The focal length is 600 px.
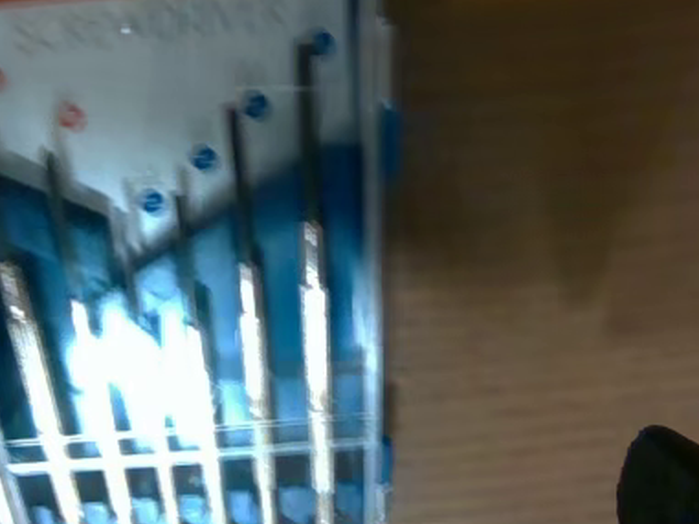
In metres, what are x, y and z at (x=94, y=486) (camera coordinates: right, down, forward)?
(-0.051, 0.045, 0.112)

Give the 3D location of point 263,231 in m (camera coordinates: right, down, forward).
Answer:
(-0.015, -0.005, 0.100)

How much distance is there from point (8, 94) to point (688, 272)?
12.7cm

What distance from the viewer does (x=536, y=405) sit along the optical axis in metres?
0.131

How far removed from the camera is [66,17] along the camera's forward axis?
0.282 ft

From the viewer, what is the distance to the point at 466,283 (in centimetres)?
11.7

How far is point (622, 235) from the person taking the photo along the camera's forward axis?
0.118 meters

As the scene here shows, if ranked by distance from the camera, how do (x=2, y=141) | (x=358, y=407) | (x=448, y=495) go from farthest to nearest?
1. (x=448, y=495)
2. (x=358, y=407)
3. (x=2, y=141)

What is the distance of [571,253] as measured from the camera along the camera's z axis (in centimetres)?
11.8

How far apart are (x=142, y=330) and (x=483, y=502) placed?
8.7 centimetres

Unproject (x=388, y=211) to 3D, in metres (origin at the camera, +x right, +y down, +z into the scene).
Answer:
(0.006, -0.009, 0.108)

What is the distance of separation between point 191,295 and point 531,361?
0.228 feet

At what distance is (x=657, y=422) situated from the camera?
13.7 cm

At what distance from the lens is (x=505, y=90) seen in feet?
0.340

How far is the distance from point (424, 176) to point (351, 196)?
15 millimetres

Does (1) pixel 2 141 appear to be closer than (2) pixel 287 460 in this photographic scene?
Yes

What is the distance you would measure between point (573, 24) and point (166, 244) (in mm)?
75

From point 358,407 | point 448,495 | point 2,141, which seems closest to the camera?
point 2,141

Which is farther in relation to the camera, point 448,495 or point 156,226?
point 448,495

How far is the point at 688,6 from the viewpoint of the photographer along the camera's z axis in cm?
10.4

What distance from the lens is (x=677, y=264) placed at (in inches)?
4.83

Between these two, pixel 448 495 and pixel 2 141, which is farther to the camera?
pixel 448 495

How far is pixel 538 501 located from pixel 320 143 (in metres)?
0.097
